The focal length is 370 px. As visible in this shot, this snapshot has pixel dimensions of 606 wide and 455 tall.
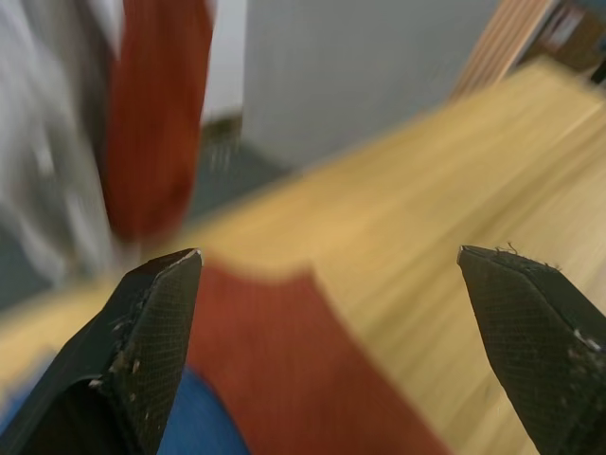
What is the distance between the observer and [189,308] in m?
0.094

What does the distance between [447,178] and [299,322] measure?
198mm

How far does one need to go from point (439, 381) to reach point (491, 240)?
130 mm

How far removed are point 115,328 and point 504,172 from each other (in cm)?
36.3

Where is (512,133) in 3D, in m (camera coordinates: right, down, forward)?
(0.225, -0.097, 0.390)

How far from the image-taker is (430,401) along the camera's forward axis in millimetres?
194

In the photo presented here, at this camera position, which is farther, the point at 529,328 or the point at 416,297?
the point at 416,297

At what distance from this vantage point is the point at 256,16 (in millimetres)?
893

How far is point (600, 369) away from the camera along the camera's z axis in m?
0.057

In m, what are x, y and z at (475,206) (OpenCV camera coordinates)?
(0.146, -0.016, 0.307)

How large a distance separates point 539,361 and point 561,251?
10.48 inches

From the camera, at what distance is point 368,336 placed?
8.40 inches

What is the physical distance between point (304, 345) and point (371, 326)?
0.143 feet

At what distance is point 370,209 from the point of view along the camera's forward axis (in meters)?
0.285

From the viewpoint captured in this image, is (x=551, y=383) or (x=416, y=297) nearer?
(x=551, y=383)

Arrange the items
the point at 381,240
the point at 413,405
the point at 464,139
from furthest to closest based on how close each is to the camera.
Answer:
the point at 464,139 → the point at 381,240 → the point at 413,405

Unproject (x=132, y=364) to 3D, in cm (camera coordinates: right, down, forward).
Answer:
(-2.7, 2.3, 6.1)

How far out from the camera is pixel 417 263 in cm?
25.6

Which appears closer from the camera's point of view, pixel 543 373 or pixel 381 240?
pixel 543 373

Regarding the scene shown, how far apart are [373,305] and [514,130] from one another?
291mm

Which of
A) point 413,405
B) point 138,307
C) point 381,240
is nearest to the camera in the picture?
point 138,307

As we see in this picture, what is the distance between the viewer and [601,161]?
373 mm

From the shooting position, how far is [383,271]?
0.807 feet
